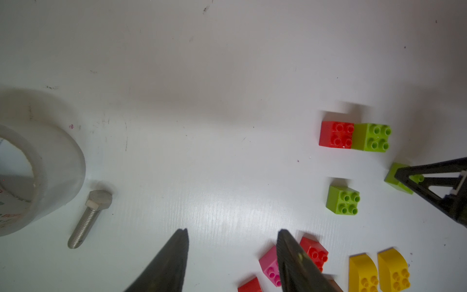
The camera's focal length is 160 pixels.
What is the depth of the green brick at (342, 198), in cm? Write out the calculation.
True size ≈ 3.6 cm
Endpoints: (340, 214), (345, 187)
Size in pixels = √((345 - 340)² + (214 - 187)²) = 27 px
Depth = focal length × true size / size in pixels = 160 × 3.6 / 27 = 21.3 cm
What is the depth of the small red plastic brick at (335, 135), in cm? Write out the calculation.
True size ≈ 3.1 cm
Endpoints: (335, 147), (337, 122)
Size in pixels = √((337 - 335)² + (147 - 122)²) = 25 px
Depth = focal length × true size / size in pixels = 160 × 3.1 / 25 = 19.8 cm
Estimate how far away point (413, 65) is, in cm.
23.7
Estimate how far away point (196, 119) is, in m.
0.199
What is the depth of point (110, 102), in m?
0.183
